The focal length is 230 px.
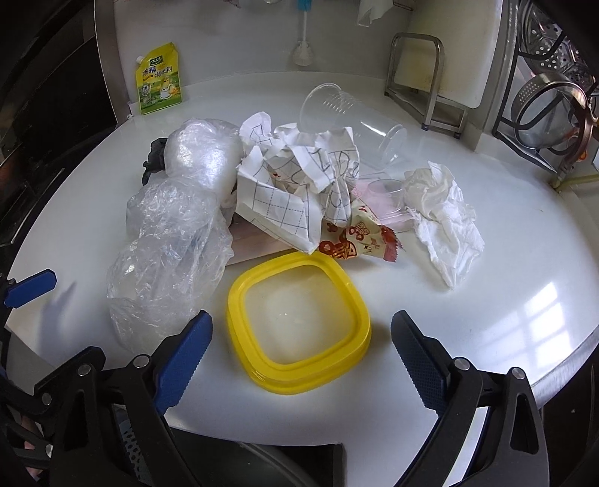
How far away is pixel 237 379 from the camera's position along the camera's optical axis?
0.330 ft

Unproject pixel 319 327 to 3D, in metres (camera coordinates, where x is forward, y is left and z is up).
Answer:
(0.118, -0.010, -0.038)

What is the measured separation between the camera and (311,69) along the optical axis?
1.297 ft

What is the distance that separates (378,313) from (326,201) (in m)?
0.07

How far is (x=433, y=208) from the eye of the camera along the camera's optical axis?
0.15 m

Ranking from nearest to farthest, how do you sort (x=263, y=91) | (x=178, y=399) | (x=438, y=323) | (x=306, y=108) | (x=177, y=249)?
(x=178, y=399)
(x=177, y=249)
(x=438, y=323)
(x=306, y=108)
(x=263, y=91)

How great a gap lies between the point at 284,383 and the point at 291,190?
0.08m

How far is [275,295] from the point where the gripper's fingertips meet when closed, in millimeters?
21

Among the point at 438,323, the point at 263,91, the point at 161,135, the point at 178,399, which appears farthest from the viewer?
the point at 263,91

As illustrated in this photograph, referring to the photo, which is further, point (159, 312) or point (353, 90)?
point (353, 90)

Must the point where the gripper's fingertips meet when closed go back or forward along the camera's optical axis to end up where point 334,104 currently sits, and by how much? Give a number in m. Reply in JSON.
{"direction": "forward", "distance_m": 0.058}

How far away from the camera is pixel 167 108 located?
405 millimetres

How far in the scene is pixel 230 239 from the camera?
10.0 centimetres

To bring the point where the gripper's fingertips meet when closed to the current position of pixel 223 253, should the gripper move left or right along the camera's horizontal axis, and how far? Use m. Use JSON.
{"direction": "left", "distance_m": 0.035}

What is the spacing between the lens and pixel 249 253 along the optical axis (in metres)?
0.14

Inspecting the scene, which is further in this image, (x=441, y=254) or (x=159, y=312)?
(x=441, y=254)

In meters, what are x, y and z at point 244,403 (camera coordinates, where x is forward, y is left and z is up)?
(0.093, 0.027, -0.072)

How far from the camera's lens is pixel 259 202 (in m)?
0.09

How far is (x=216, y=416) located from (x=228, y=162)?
0.12 m

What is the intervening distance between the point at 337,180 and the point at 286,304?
0.233ft

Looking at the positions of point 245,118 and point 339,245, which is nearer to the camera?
point 339,245

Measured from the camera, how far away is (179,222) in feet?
0.30

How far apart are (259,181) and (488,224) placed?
21.7 centimetres

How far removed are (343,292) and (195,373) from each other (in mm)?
89

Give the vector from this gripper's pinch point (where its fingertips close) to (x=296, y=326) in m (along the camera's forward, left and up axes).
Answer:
(-0.011, 0.003, -0.001)

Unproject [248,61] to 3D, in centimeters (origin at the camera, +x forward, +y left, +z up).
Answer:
(37.1, 11.9, 43.8)

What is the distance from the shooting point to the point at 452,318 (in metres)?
0.12
